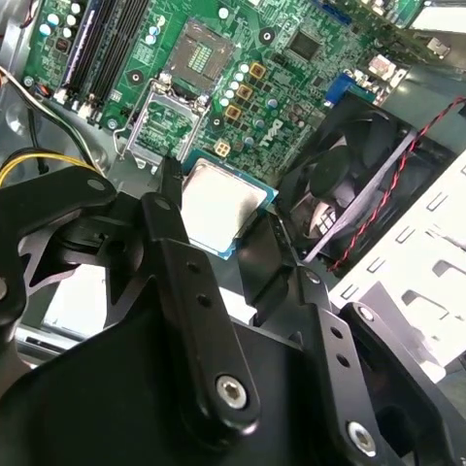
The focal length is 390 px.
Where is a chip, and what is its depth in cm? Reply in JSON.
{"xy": [303, 46], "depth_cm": 29.3}
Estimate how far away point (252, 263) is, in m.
0.15
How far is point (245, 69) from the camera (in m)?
0.30
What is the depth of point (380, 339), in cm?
11.0
